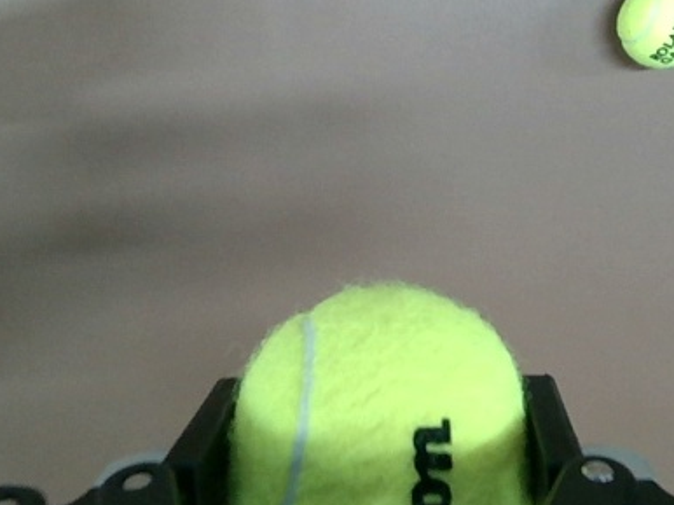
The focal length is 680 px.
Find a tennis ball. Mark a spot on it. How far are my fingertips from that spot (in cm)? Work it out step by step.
Where the fingertips would meet: at (385, 402), depth ≈ 16.4 cm
Tennis ball: at (378, 425), depth ≈ 11.6 cm
Ahead = object depth - fingertip depth = 11.6 - 16.4 = -4.8 cm
Right of the fingertips ≈ 0.2 cm
Down from the fingertips ≈ -1.4 cm
Total distance = √(ahead² + right² + down²) = √((-4.8)² + 0.2² + (-1.4)²) = 5.0 cm
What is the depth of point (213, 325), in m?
0.591
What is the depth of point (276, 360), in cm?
13.0
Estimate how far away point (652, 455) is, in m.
0.641
